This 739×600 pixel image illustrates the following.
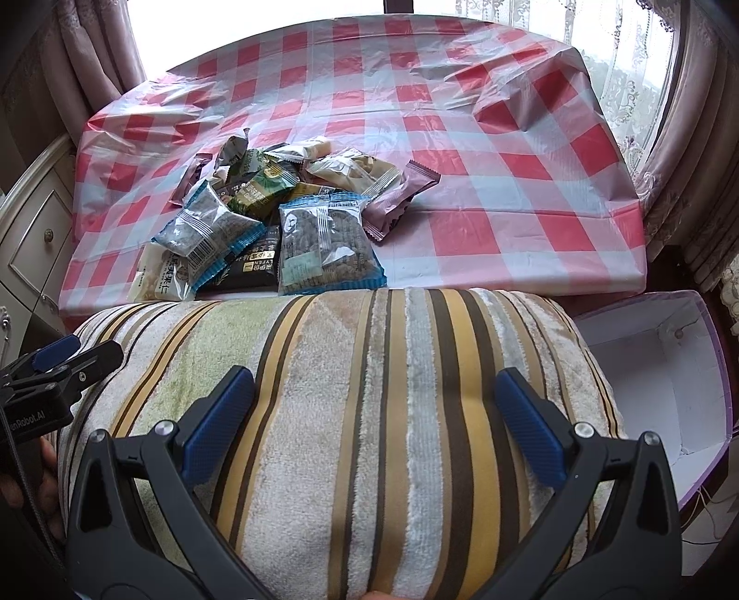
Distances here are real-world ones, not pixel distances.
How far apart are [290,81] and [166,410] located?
1.916 ft

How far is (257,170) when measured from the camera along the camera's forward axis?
28.2 cm

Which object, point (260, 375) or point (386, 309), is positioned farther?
point (386, 309)

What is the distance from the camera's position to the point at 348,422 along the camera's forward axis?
9.3 centimetres

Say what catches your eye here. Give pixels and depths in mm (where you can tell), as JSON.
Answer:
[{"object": "striped plush cushion", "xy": [351, 416], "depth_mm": 95}, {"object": "purple-rimmed white box", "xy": [665, 369]}]

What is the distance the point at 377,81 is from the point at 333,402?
20.64 inches

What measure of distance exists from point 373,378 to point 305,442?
0.036 meters

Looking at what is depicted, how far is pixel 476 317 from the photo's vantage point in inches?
5.32

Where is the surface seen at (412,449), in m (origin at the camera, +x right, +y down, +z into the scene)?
(0.013, 0.054, 0.084)

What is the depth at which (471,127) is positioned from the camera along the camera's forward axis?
34.5cm

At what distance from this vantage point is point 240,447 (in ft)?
0.279

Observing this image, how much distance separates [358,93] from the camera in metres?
0.413

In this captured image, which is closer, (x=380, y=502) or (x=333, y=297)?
(x=380, y=502)

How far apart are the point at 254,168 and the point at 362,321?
0.248m

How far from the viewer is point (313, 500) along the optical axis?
0.070 m

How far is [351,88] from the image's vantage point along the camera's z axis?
41.9 cm

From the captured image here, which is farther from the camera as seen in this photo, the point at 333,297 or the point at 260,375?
the point at 333,297

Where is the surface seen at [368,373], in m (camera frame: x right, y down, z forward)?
(-0.002, 0.034, 0.109)
